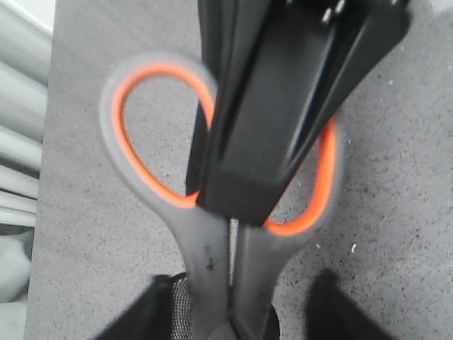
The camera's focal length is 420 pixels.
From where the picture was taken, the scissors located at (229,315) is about 5 inches away.
